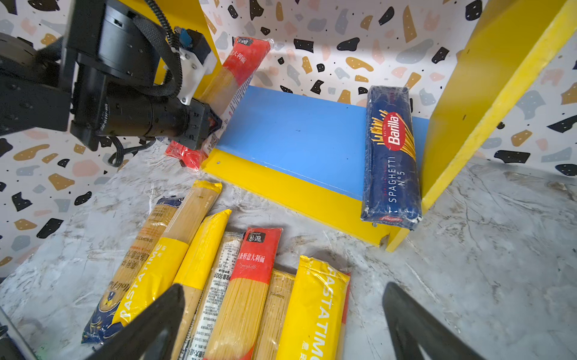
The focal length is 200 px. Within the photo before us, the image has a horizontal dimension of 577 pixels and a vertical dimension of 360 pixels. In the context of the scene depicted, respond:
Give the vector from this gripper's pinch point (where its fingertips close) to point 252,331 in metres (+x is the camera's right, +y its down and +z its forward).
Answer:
(-0.048, 0.173, 0.220)

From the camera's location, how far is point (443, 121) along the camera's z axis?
270 millimetres

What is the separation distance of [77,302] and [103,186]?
302 mm

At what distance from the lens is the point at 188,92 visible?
0.292 metres

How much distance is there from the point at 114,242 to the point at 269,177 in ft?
1.327

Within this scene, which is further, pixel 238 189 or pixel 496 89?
pixel 238 189

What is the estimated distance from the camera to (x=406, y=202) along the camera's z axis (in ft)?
0.804

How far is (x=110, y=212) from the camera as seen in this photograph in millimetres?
542

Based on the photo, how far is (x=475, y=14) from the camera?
0.337 meters

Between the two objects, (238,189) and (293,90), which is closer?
(238,189)

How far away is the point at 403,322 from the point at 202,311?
36.3 cm

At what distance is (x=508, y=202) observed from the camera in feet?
1.342

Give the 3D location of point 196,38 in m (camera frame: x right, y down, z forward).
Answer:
(-0.122, -0.181, 0.280)

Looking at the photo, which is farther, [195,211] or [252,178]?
[252,178]

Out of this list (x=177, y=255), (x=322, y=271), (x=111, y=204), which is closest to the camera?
(x=322, y=271)

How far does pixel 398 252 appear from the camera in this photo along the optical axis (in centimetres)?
38.5

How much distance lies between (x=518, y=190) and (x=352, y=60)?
43.5 cm

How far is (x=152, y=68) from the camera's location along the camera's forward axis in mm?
208

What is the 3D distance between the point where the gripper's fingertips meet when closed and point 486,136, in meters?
0.199

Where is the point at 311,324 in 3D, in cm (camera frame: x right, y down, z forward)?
(4.0, 20.0, 29.5)

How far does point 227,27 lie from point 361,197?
551mm

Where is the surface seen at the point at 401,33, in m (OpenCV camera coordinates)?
(0.232, -0.268, 0.399)

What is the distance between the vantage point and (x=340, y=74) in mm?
511

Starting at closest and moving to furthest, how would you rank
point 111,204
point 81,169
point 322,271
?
point 322,271, point 111,204, point 81,169

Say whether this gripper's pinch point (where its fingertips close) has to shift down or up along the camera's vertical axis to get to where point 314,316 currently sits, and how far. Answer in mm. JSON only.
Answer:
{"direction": "down", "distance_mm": 142}

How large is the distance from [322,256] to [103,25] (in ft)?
1.388

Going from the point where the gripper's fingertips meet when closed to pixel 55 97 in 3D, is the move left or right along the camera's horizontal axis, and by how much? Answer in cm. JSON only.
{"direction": "left", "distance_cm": 19.0}
